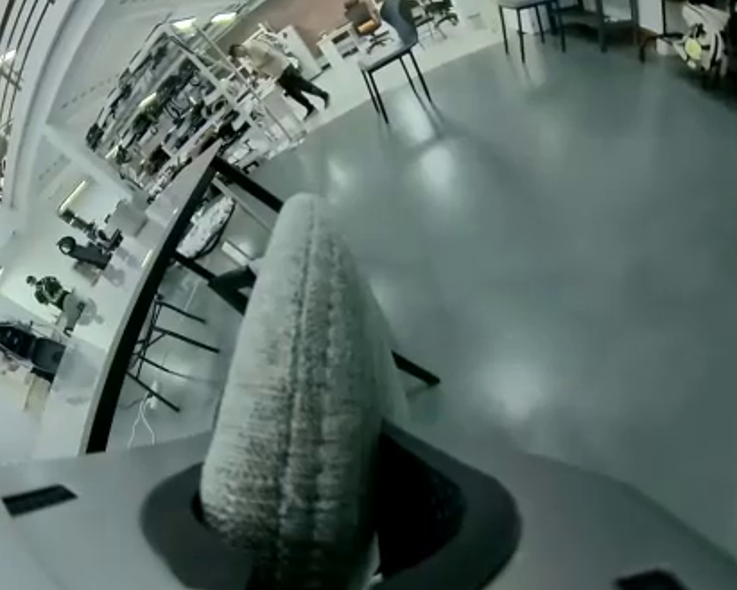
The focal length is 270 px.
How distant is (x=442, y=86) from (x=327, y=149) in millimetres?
1198

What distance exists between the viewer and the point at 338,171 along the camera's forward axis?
6.531ft

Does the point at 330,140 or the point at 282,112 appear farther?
the point at 282,112

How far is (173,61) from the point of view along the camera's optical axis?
1667mm

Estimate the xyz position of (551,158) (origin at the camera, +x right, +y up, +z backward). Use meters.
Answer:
(0.935, 0.665, -1.164)

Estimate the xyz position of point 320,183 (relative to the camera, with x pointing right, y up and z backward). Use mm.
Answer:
(-366, 869, -1992)

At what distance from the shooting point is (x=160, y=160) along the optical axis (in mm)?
2550

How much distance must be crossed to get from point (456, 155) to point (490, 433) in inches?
57.10

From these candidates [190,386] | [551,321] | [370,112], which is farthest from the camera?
[370,112]

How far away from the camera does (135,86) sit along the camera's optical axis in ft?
5.69

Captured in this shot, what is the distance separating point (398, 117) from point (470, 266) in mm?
1682

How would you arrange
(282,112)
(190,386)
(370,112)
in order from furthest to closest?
(282,112) > (370,112) > (190,386)

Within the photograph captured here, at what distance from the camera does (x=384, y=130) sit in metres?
2.04

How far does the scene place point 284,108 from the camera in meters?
3.04

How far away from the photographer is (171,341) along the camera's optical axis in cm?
182.2

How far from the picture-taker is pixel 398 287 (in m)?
1.21

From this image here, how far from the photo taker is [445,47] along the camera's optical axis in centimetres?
260.1

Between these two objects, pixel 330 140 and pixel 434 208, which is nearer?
pixel 434 208

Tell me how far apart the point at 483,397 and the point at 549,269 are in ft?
1.73

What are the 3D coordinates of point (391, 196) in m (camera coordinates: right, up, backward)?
(0.145, 0.582, -1.555)

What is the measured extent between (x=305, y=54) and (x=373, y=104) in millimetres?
4011

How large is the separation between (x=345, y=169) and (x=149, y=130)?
2.46 m
